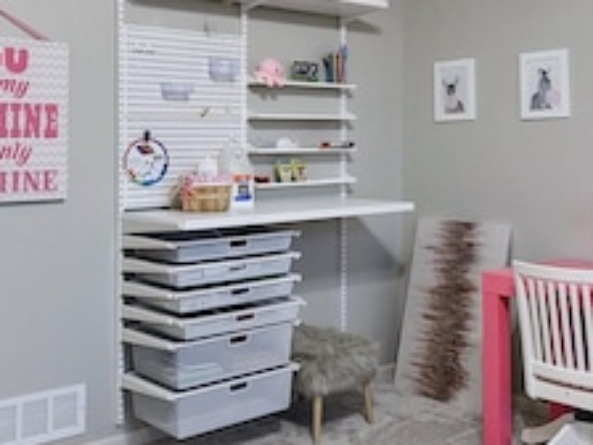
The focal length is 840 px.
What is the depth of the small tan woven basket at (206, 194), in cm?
335.7
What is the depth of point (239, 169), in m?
3.644
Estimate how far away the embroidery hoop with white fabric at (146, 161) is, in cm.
350.2
